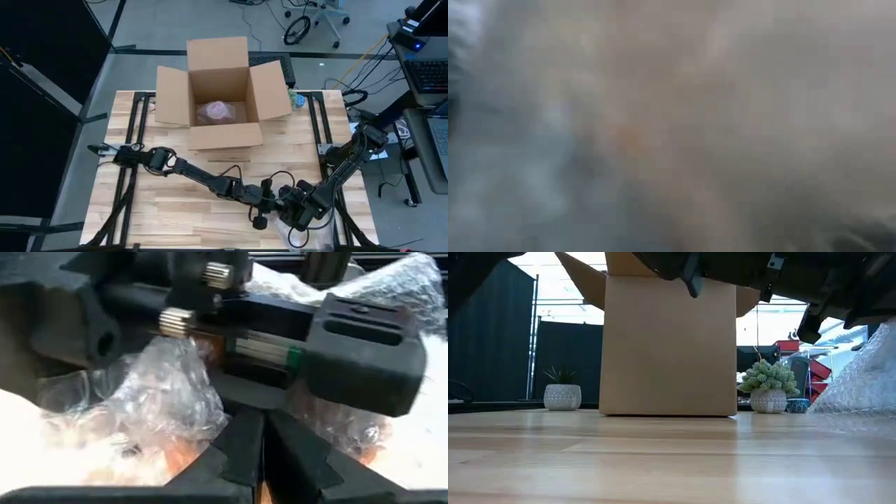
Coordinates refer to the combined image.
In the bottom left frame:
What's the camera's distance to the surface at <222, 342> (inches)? ~4.4 in
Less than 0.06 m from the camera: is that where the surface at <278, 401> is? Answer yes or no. No
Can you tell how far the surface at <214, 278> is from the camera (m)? ~0.105 m
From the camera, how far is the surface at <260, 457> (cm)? ~7.6 cm
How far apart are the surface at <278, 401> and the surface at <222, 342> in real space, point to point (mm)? ~27 mm
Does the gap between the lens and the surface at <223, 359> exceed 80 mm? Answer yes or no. Yes
